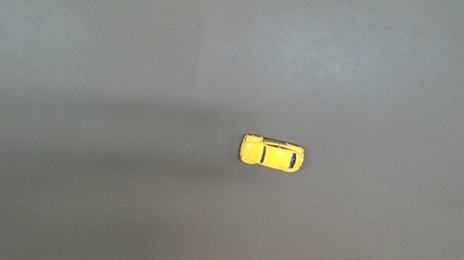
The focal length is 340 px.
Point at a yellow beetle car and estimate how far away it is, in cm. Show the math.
Position in the image: (259, 149)
Endpoints: (240, 146), (303, 160)
Span in pixels = √((303 − 240)² + (160 − 146)²) = 65 px
Physical span ≈ 10.7 cm
Depth = focal length × physical span / span in pixels = 340 × 10.7 / 65 = 56.0 cm
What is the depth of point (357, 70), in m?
0.564
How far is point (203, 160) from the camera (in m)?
0.585
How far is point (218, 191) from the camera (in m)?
0.597
